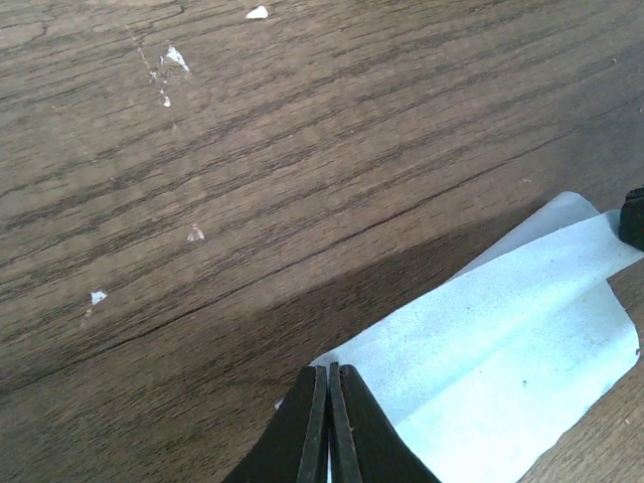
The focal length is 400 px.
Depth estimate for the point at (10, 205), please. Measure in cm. 11.5 cm
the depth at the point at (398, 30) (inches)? 6.5 in
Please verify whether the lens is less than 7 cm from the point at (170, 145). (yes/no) No
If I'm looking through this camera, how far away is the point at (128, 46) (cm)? 13.4 cm
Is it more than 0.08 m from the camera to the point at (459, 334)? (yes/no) Yes
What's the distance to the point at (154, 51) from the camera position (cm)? 13.6 cm
